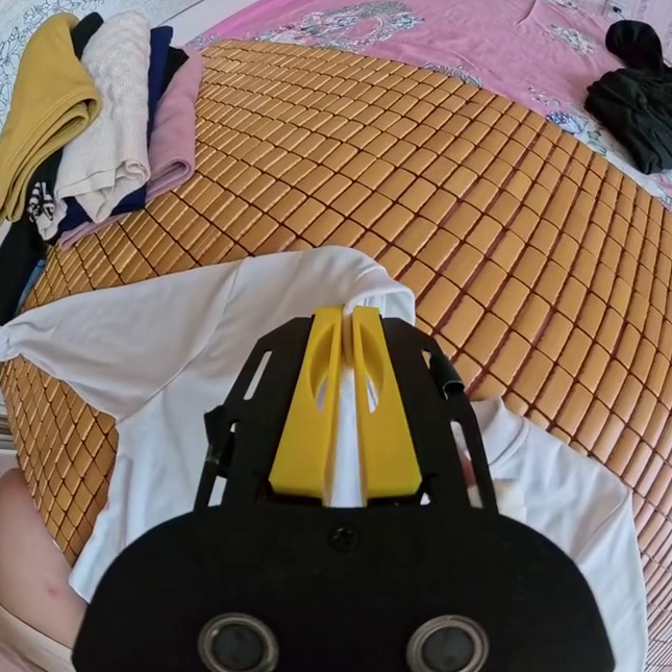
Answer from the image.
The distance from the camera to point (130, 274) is 30.0 centimeters.
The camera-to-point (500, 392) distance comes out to 20.6 centimeters.
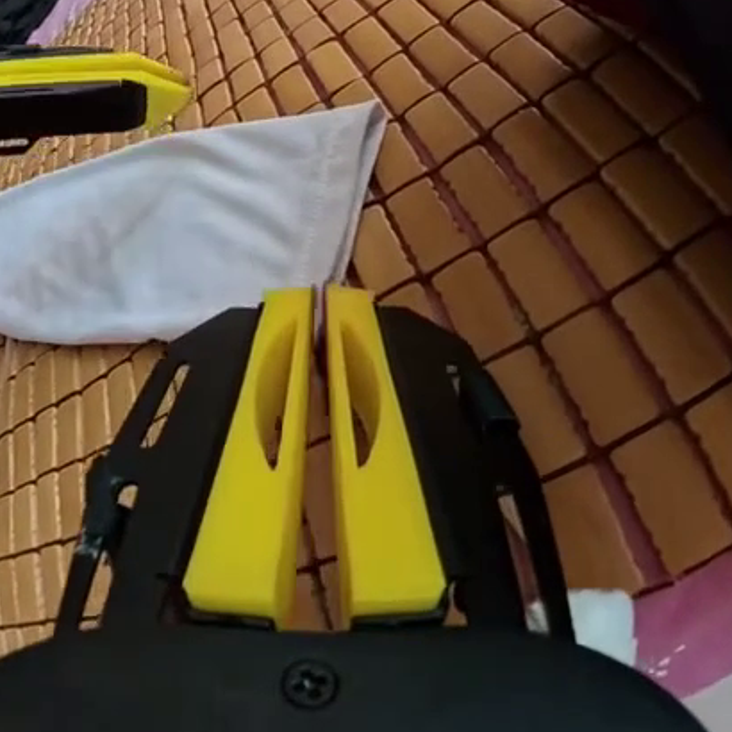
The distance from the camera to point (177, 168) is 29.1 centimeters.
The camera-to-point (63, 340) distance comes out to 30.9 centimeters.
